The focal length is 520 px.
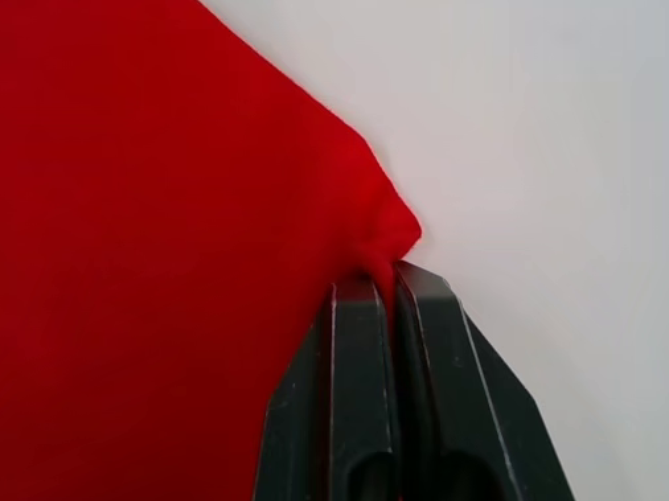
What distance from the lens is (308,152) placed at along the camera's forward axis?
0.103 metres

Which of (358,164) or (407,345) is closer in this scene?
(407,345)

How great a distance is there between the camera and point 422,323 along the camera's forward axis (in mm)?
69

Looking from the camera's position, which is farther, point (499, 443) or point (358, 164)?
point (358, 164)

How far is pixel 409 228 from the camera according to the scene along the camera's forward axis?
101 mm

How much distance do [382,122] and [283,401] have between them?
66mm

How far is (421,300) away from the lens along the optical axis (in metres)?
0.072

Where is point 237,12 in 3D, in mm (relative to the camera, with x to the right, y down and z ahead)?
(-22, -54, 117)

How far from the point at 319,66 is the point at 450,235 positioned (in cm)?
4.7

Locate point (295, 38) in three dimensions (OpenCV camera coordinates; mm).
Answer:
(-9, -47, 114)

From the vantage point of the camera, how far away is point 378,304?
7.3cm

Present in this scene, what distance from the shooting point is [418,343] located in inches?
2.64

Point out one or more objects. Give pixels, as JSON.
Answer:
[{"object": "cloth", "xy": [131, 254]}]

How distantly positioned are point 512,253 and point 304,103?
53 mm

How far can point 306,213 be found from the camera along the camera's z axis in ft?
0.326

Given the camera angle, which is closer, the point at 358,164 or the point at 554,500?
the point at 554,500

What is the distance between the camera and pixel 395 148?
108mm

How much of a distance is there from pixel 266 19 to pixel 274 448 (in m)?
0.094
